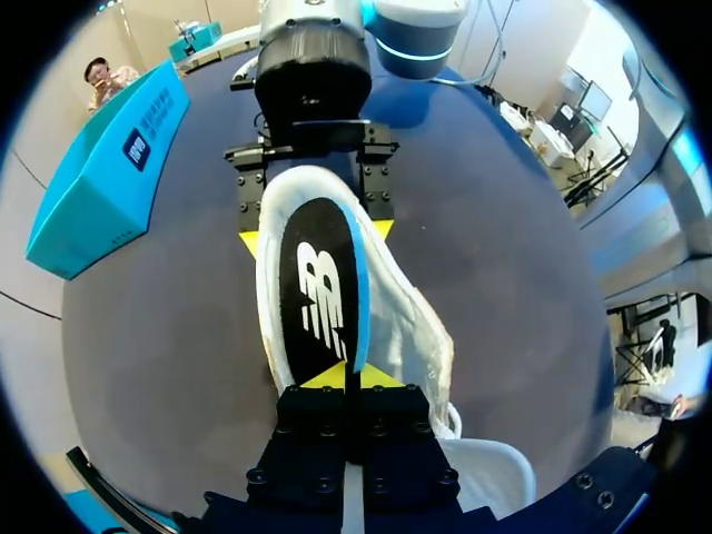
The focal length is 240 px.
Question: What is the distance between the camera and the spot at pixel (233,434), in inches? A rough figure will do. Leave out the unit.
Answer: 6

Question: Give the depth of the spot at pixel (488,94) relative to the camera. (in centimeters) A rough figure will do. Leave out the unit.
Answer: 137

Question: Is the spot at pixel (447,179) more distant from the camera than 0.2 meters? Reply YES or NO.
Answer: YES

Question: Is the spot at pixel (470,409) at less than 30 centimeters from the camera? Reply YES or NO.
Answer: YES

